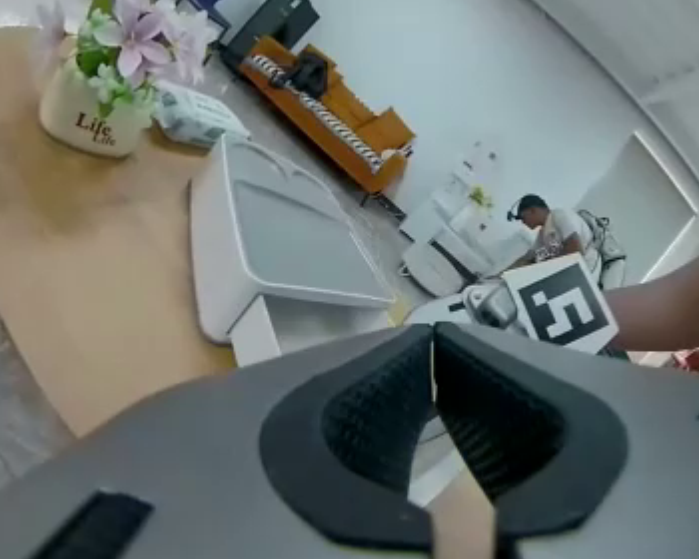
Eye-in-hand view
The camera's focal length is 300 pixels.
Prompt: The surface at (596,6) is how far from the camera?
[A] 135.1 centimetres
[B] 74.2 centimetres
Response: A

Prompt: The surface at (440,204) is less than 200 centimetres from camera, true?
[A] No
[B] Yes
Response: A

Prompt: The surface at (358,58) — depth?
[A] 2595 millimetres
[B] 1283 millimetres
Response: A

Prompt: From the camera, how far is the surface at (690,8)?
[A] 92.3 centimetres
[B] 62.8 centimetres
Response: B

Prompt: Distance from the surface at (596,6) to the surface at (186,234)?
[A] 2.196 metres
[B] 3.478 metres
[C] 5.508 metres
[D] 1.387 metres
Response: B

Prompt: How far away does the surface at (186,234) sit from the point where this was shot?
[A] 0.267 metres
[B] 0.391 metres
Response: B

